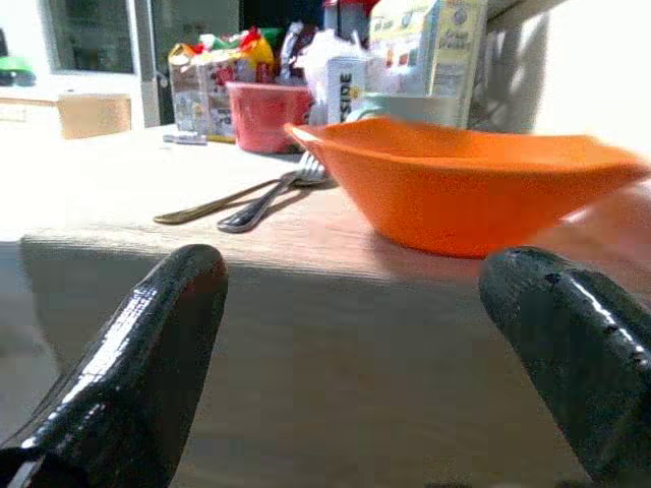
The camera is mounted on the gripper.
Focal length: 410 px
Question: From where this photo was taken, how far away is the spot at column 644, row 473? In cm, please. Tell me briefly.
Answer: The depth is 6.0 cm.

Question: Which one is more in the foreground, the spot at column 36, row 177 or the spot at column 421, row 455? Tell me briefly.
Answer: Should be the spot at column 421, row 455.

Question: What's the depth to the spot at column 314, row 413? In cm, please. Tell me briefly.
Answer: Around 22.5 cm.

